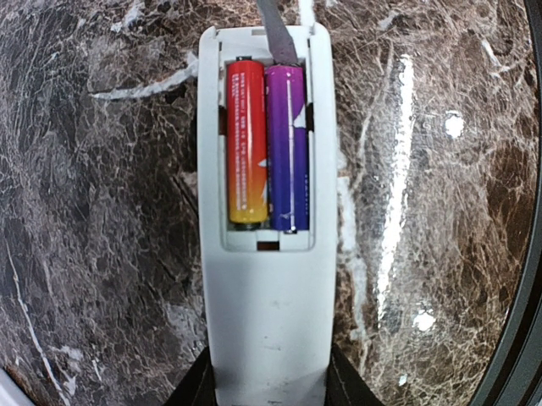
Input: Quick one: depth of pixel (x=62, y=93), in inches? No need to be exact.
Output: I'd estimate 4 inches.
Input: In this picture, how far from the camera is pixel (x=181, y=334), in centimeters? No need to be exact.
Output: Roughly 10 centimeters.
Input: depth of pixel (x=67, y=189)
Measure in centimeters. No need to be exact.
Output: 10 centimeters, roughly.
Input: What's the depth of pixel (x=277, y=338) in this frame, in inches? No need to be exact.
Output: Estimated at 3 inches.
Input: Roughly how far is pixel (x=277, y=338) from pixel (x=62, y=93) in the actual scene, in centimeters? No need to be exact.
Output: Somewhere around 13 centimeters.
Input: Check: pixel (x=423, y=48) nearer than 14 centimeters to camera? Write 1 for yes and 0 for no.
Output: 1
